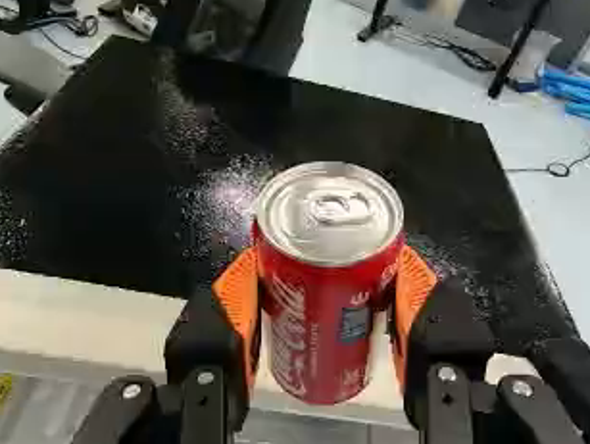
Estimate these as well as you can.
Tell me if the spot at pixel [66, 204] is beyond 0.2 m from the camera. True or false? true
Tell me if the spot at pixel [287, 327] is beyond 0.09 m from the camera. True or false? true
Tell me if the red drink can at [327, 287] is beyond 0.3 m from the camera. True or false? false
